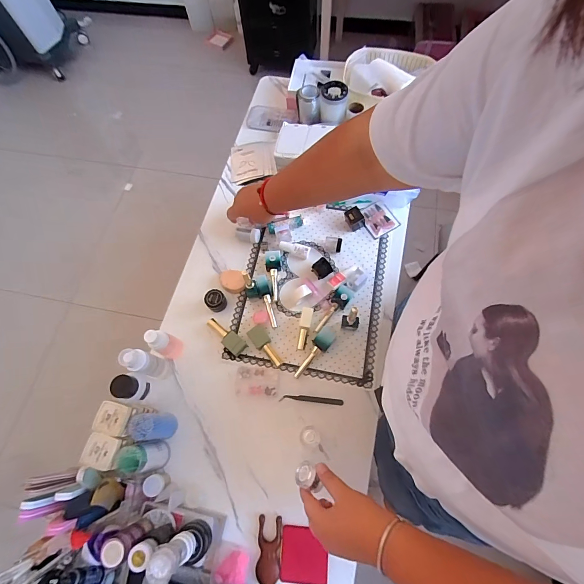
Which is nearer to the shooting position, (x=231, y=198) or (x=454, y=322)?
(x=454, y=322)

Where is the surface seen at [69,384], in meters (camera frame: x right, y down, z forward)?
(-1.095, 0.453, 1.633)

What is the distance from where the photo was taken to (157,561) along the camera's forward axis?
41.5 cm

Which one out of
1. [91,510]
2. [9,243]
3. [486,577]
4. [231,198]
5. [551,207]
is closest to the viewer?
[551,207]

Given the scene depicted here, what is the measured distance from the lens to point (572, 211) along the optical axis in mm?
197

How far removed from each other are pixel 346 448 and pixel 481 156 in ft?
1.631

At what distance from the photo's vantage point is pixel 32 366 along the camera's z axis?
5.967 feet

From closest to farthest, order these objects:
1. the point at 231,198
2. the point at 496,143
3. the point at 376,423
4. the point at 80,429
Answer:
the point at 496,143 → the point at 376,423 → the point at 231,198 → the point at 80,429

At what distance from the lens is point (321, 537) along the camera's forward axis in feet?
1.397

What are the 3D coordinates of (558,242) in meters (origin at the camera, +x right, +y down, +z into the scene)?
(0.161, -0.030, 0.201)

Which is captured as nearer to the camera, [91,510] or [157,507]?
[91,510]

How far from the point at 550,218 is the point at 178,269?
2036 mm

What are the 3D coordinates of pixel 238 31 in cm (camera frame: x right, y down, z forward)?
(-32.3, -158.5, 202.0)

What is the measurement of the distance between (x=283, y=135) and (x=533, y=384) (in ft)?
2.363

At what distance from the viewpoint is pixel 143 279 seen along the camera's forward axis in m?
2.017

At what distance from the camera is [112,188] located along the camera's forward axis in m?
1.803

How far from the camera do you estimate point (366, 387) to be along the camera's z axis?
0.606m

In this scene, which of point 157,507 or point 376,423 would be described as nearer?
point 157,507

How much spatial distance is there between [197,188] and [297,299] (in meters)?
1.444

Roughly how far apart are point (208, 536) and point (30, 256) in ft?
6.596

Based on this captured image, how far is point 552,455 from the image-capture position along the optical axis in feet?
0.612

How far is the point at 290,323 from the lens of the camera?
2.156 feet

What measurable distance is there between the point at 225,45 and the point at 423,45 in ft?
3.957
